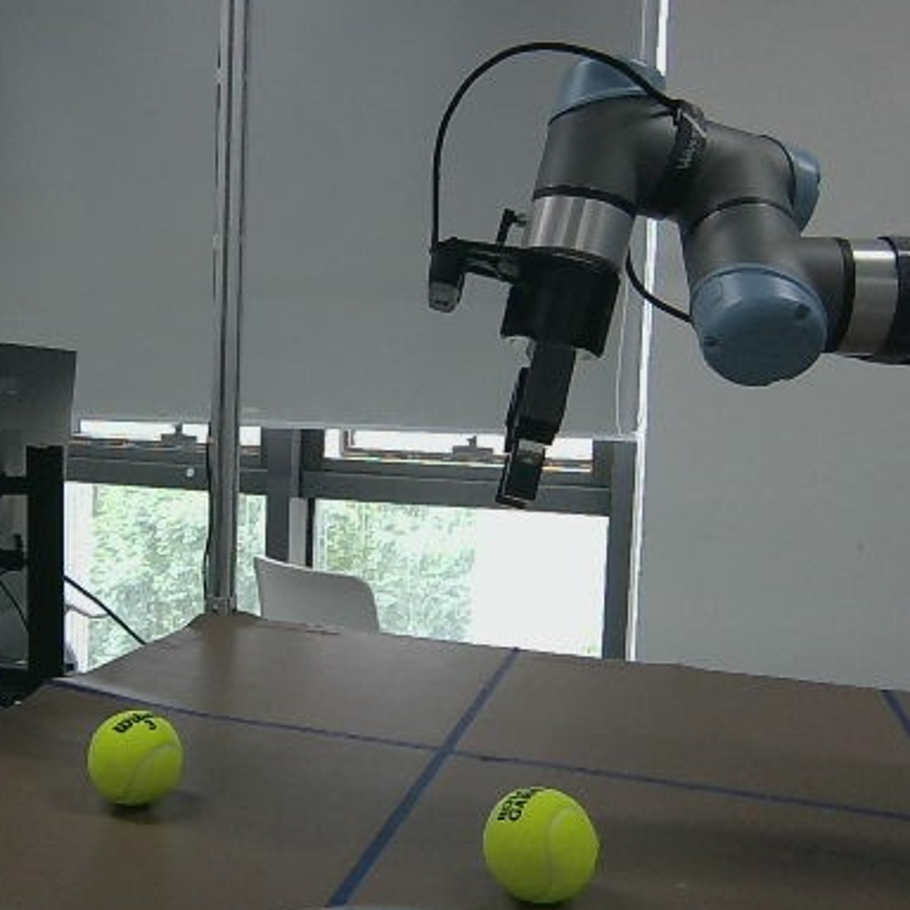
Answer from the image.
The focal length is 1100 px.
the yellow tennis ball near (539,835), width
Answer in cm. Roughly is fine. -> 7
What depth would a depth sensor at the camera report for the yellow tennis ball near (539,835)? Answer in cm. Roughly is fine. -> 65
